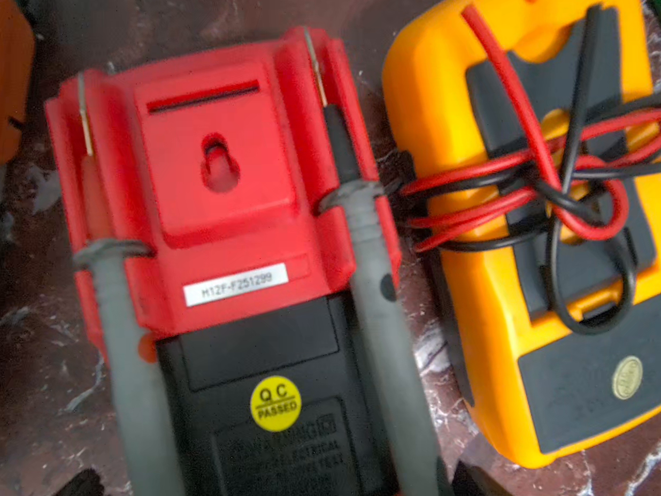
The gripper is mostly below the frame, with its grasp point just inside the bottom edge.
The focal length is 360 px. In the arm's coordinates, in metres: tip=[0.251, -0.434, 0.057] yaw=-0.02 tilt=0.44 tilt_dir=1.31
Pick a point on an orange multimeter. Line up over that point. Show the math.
Orange multimeter: at (558, 383)
Spot straight below the gripper: (278, 482)
Error right in the picture ≈ 0.088 m
Error up in the picture ≈ 0.019 m
Picture right, in the arm's axes = (cos(yaw), sin(yaw)) = (cos(-0.02), sin(-0.02)) = (1.000, -0.020)
Picture up, in the arm's axes = (-sin(yaw), cos(yaw)) = (0.020, 1.000)
Move = error right · picture right + error up · picture up = 0.088 · (1.000, -0.020) + 0.019 · (0.020, 1.000) = (0.088, 0.017) m
New position = tip + move = (0.251, -0.434) + (0.088, 0.017) = (0.339, -0.417) m
Distance to move = √(0.088² + 0.017²) = 0.090 m
Lined up before the move (within 0.02 m)? 0.090 ≥ 0.02, so no
